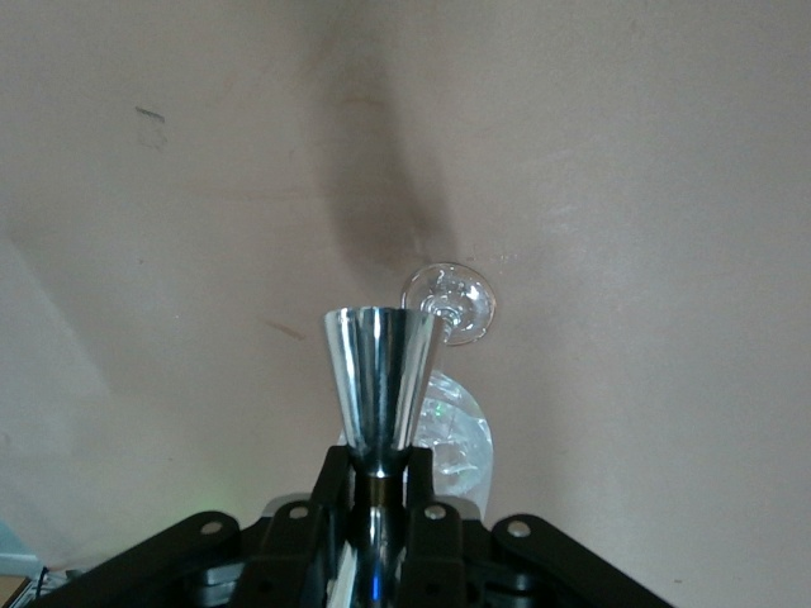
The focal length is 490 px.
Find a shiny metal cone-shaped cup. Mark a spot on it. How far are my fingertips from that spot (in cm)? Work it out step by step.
Where the fingertips would meet: at (378, 494), depth ≈ 16.4 cm
Shiny metal cone-shaped cup: at (382, 347), depth ≈ 14.0 cm
Ahead = object depth - fingertip depth = 14.0 - 16.4 = -2.4 cm
Right of the fingertips ≈ 0.3 cm
Down from the fingertips ≈ -5.1 cm
Straight-line distance = √(ahead² + right² + down²) = √((-2.4)² + 0.3² + (-5.1)²) = 5.6 cm
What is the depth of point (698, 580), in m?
0.48
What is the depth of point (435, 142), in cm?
30.0
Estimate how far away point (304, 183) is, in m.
0.33
